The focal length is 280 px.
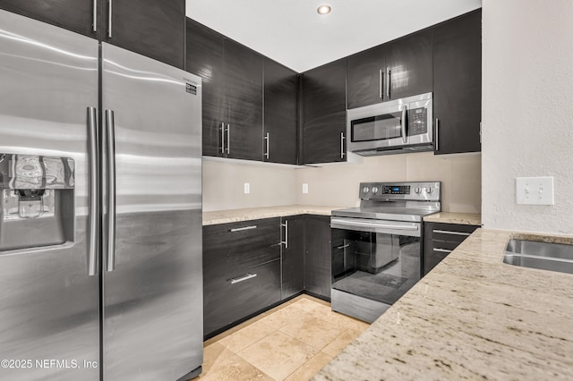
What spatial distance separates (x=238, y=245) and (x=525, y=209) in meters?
1.75

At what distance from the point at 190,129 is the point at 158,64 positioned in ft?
1.17

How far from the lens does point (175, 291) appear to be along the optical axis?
5.05ft

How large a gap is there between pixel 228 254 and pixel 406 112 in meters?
1.82

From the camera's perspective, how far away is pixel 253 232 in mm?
2293

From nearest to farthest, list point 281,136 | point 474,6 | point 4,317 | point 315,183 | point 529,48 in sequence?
point 4,317, point 529,48, point 474,6, point 281,136, point 315,183

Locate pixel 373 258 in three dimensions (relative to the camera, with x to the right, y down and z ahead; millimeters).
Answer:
(717, 562, 2291)

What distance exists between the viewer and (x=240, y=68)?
239 cm

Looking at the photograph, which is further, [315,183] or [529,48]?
[315,183]

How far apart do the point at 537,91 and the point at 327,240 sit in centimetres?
179

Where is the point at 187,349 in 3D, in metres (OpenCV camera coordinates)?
(-0.57, 0.91, 1.60)

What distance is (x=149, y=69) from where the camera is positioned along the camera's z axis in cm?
142

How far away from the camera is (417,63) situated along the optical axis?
2258 millimetres

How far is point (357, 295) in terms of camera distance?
2.38 metres

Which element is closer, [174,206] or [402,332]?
[402,332]

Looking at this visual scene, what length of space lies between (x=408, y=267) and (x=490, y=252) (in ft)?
4.15

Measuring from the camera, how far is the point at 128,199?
52.4 inches

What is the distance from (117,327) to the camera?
51.5 inches

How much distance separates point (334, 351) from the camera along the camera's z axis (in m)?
1.90

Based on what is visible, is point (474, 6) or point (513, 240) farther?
point (474, 6)

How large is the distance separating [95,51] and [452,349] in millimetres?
1601

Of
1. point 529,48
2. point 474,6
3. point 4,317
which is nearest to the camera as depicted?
point 4,317

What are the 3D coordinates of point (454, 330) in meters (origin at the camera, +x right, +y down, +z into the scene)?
(0.26, 0.22, 0.44)
